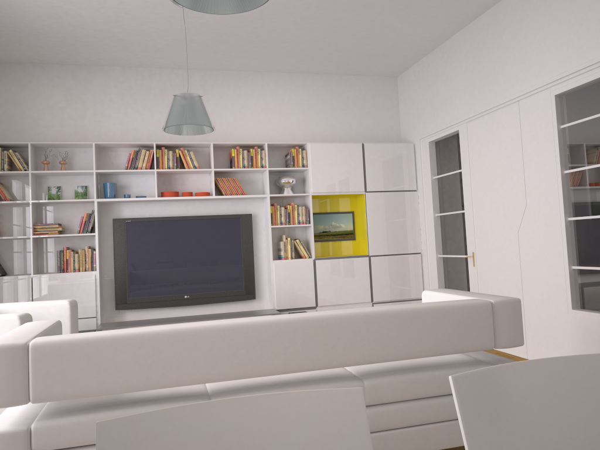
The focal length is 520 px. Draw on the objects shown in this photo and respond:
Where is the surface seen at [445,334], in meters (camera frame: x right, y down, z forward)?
(0.75, 0.62, 2.68)

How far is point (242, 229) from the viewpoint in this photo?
6500mm

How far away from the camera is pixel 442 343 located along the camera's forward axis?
105 inches

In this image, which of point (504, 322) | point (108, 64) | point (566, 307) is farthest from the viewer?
point (108, 64)

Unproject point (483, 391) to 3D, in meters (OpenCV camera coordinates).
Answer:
(0.37, 0.36, 1.05)

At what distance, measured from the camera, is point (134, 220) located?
617 centimetres

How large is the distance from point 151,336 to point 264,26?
404 centimetres

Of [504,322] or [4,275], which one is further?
[4,275]

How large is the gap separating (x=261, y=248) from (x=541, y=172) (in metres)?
3.40

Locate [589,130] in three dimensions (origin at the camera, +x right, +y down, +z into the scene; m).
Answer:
(2.34, -0.67, 4.20)

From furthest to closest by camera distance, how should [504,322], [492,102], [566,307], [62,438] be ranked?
[492,102], [566,307], [504,322], [62,438]

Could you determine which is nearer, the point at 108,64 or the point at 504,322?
the point at 504,322

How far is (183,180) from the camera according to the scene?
643cm

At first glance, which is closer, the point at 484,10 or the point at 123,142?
the point at 484,10

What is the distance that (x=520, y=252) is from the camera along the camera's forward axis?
5.00m

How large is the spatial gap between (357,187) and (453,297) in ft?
12.0

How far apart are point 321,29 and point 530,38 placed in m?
2.09

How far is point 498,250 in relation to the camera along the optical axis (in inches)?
209

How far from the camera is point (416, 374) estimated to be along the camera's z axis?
264 centimetres

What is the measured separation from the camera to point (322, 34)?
18.9ft

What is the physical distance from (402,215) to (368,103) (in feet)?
5.47

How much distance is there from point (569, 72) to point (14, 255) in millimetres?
5917

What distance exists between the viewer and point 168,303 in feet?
20.4
